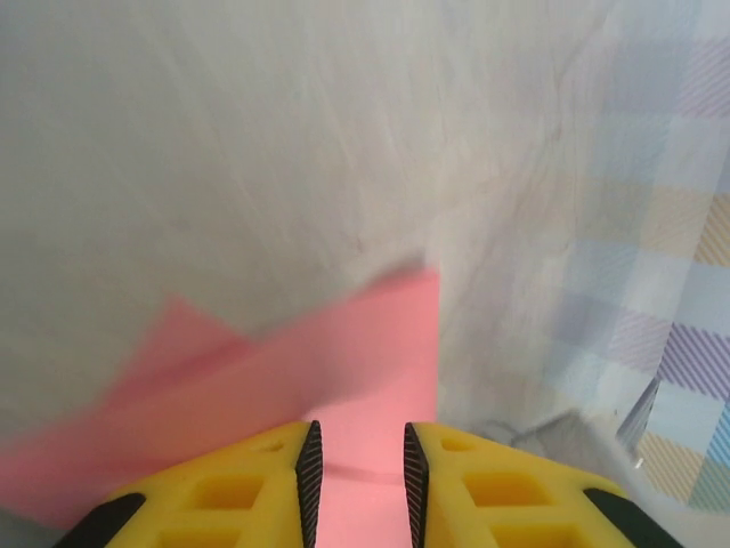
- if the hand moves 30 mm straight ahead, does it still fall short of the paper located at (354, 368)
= Nope
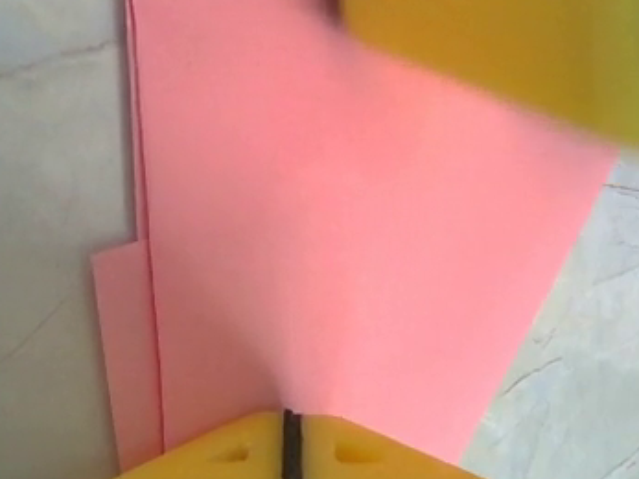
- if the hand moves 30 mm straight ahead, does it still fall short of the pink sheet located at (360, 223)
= Nope
